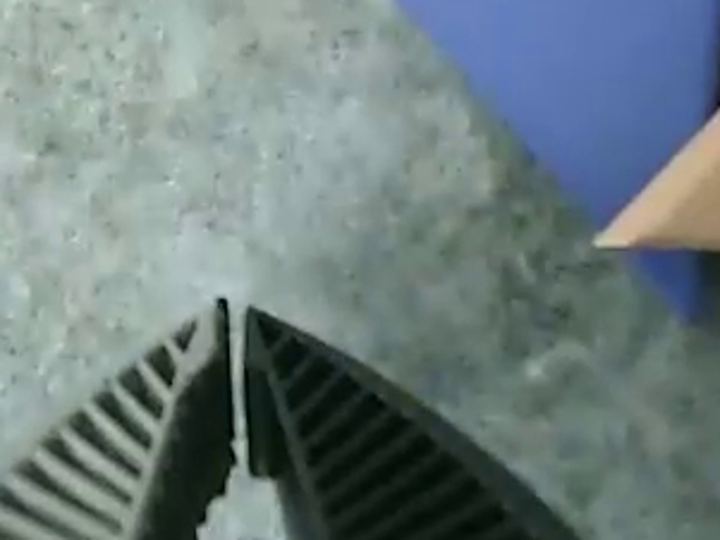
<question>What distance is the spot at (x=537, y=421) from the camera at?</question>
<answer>13.4 centimeters</answer>
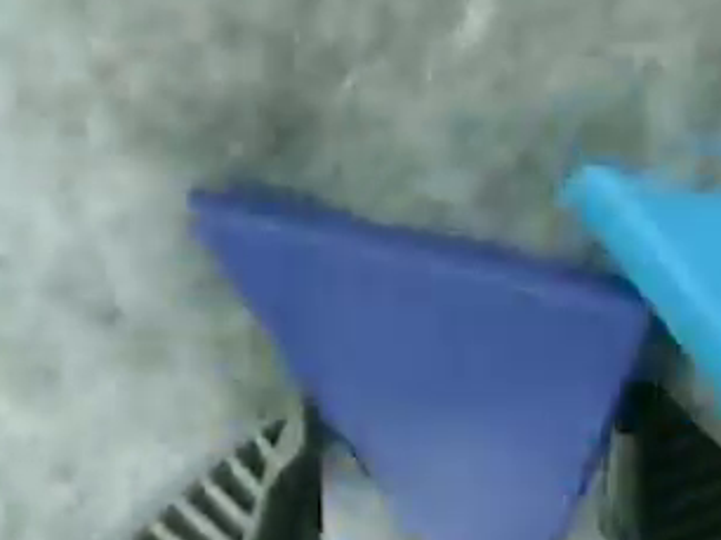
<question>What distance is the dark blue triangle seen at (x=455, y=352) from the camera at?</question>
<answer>10.1 centimeters</answer>
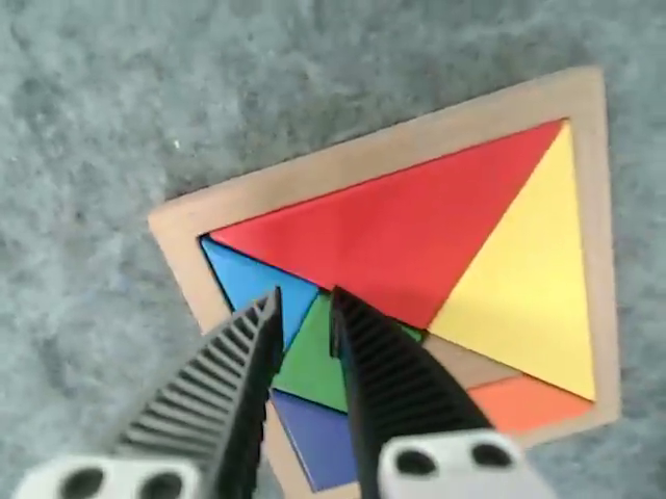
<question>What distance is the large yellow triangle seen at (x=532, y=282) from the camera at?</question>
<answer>12.8 centimeters</answer>
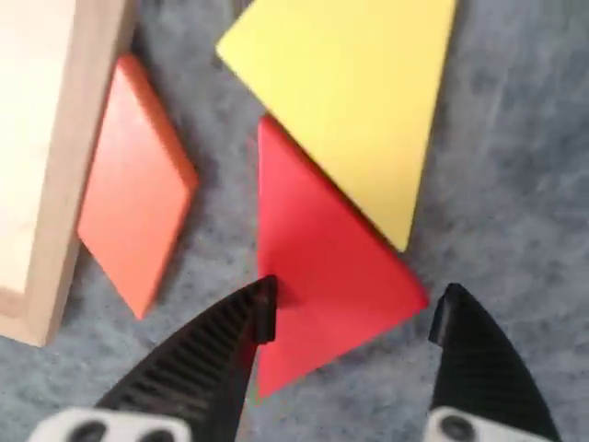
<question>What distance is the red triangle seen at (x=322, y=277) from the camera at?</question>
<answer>11.5 centimeters</answer>
